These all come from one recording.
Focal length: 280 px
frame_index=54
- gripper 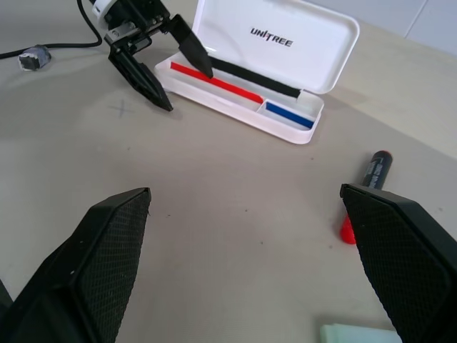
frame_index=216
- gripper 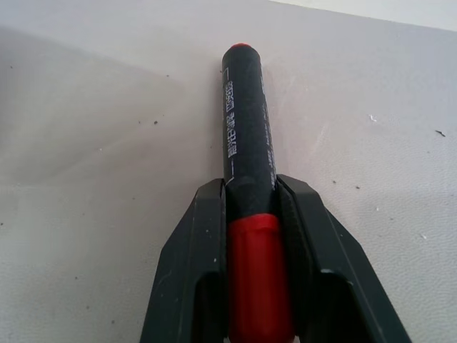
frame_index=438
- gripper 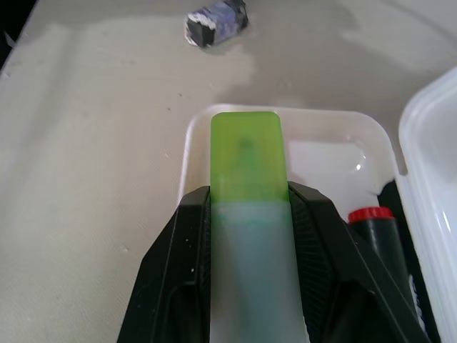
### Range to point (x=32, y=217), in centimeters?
12.8cm.

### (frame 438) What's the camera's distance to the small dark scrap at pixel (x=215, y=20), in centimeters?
16.9cm.

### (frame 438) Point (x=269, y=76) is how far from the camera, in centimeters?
17.3cm.

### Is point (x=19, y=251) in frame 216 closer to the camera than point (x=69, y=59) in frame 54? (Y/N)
Y.

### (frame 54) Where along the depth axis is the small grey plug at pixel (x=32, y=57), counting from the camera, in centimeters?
30.4cm.

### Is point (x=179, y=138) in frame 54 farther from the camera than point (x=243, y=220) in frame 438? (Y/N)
Y.

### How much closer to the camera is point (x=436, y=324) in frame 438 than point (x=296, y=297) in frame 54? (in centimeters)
8.3cm.

